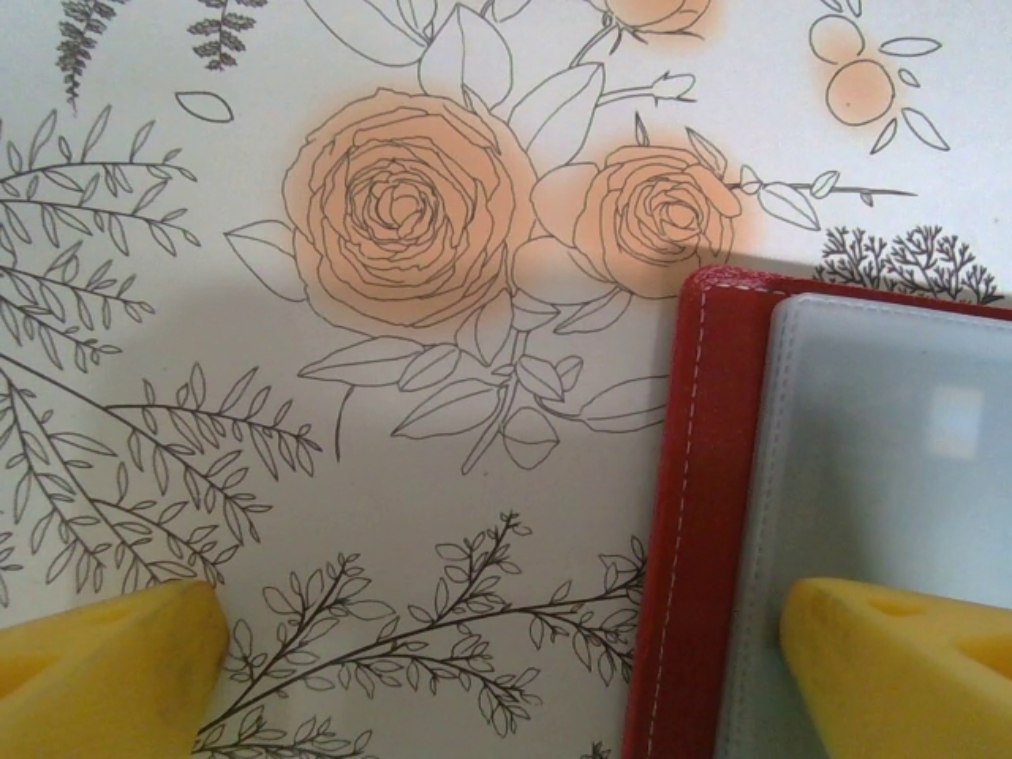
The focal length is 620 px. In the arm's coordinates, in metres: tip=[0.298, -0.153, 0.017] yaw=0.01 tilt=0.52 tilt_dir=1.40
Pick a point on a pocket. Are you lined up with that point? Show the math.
Pocket: at (886, 443)
Spot straight below the gripper: (519, 596)
Offset right in the image: about 0.056 m
Offset up in the image: about 0.024 m
Image right, in the arm's axes = (cos(yaw), sin(yaw)) = (cos(0.01), sin(0.01)) = (1.000, 0.010)
Image up, in the arm's axes = (-sin(yaw), cos(yaw)) = (-0.010, 1.000)
Move = offset right * image right + offset up * image up = 0.056 * (1.000, 0.010) + 0.024 * (-0.010, 1.000) = (0.056, 0.025) m
Target = tip + move = (0.298, -0.153) + (0.056, 0.025) = (0.354, -0.128) m
Distance to move = sqrt(0.056^2 + 0.025^2) = 0.061 m
Lined up (within 0.02 m)? 0.061 >= 0.02, so no
